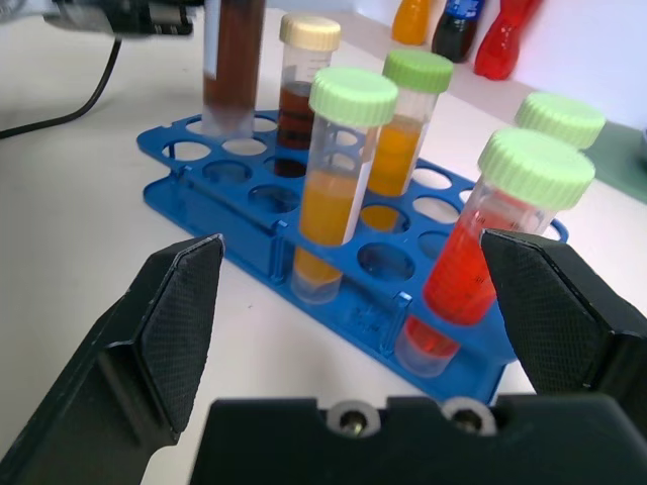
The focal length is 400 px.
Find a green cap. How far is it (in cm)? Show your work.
Location: (538, 169)
Edge pixels: (487, 146), (585, 189)
Span in pixels = sqrt((585 - 487)^2 + (189 - 146)^2) = 107 px
True span: about 3.2 cm
Depth = focal length * true span / span in pixels = 400 * 3.2 / 107 = 12.0 cm
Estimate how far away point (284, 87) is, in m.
0.246
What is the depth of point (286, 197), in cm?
23.0
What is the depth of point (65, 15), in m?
0.243
